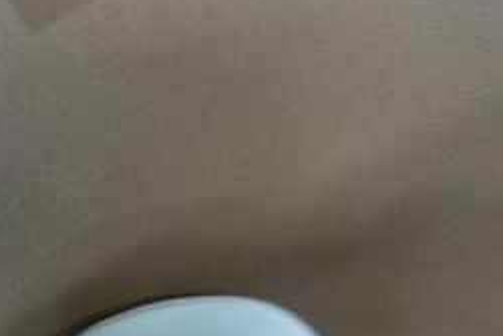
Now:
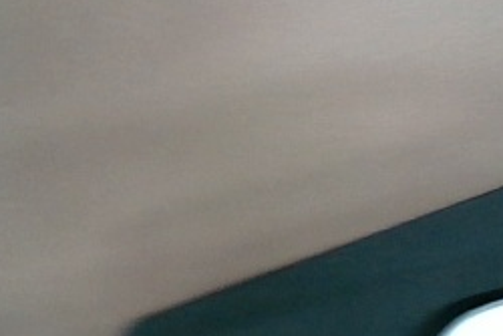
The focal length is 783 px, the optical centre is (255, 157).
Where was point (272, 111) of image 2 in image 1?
out of view
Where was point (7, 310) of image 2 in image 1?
out of view
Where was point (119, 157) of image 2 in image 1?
out of view
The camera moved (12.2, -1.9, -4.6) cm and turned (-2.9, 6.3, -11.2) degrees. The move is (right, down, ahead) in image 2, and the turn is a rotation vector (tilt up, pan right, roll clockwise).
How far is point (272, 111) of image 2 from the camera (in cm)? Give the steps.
Same point in image 1: out of view, so can't triangulate
Depth by eye ≈ 19.7 cm
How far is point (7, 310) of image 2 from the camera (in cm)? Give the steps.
Same point in image 1: out of view, so can't triangulate
Depth by eye ≈ 20.6 cm
